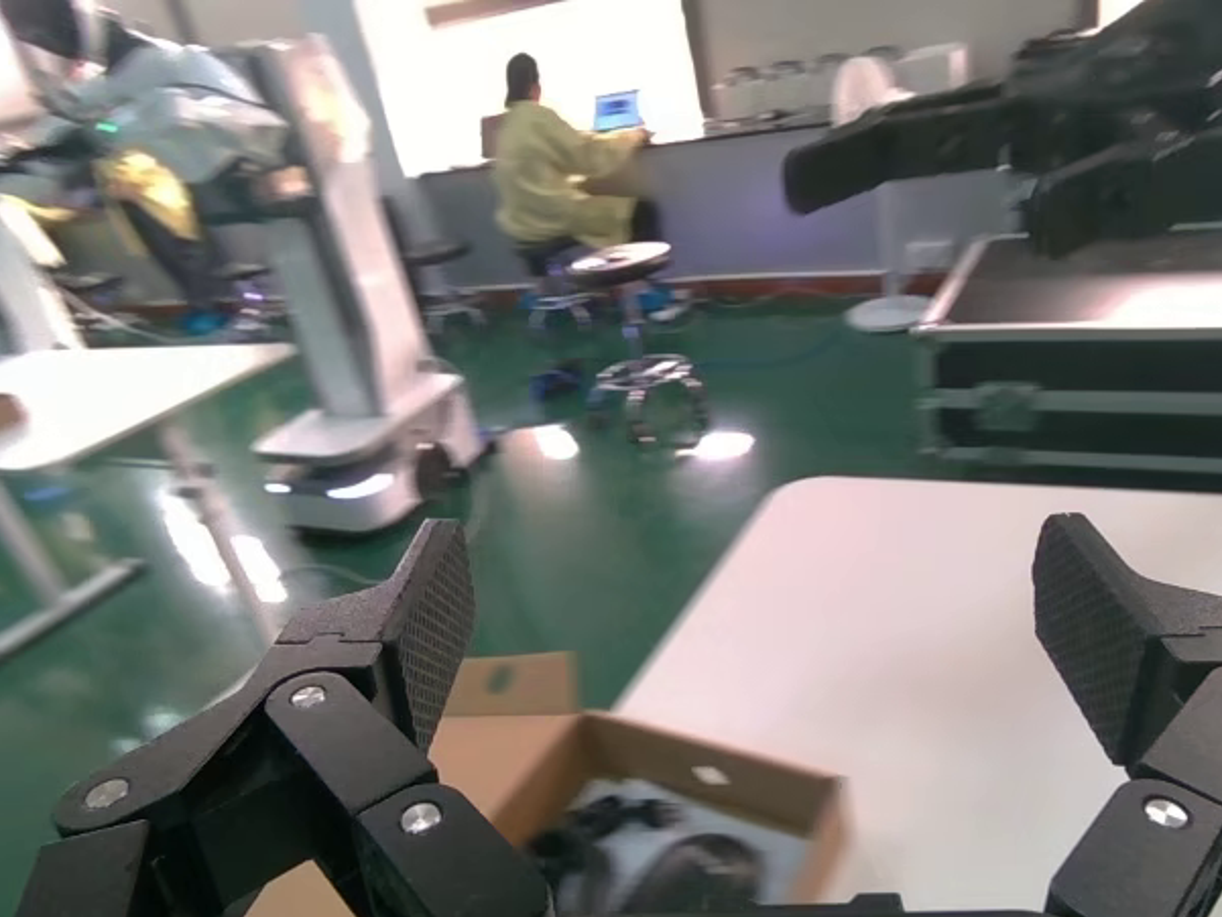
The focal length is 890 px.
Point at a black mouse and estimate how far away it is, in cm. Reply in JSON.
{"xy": [706, 873], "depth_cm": 48.6}
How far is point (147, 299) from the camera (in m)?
4.808
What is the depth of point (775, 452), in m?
2.678
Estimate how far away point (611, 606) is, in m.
2.161
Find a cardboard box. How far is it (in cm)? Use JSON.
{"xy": [521, 751], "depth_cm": 56.5}
